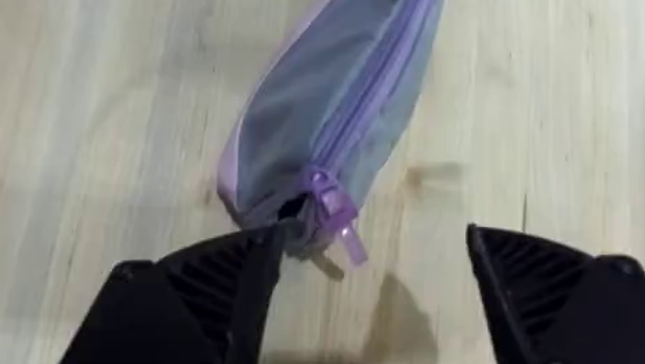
Prompt: What depth does the camera see the surface at (109, 144) at?
(A) 14.6 centimeters
(B) 125.3 centimeters
(C) 61.2 centimeters
(D) 29.8 centimeters
Response: D

Prompt: Please tell me the depth of the surface at (24, 71) as seen from the camera.
(A) 62.6 centimeters
(B) 90.6 centimeters
(C) 29.8 centimeters
(D) 43.2 centimeters
Response: C

Prompt: How far away from the viewer does the surface at (203, 216) sit?
(A) 14.6 centimeters
(B) 30.0 centimeters
Response: B

Prompt: Estimate the distance between the camera and the surface at (287, 2).
(A) 33.9 centimeters
(B) 18.4 centimeters
Response: A

Prompt: What's the distance from my viewpoint to the surface at (397, 227)?
(A) 50.3 centimeters
(B) 32.2 centimeters
(C) 122.5 centimeters
(D) 78.5 centimeters
Response: B

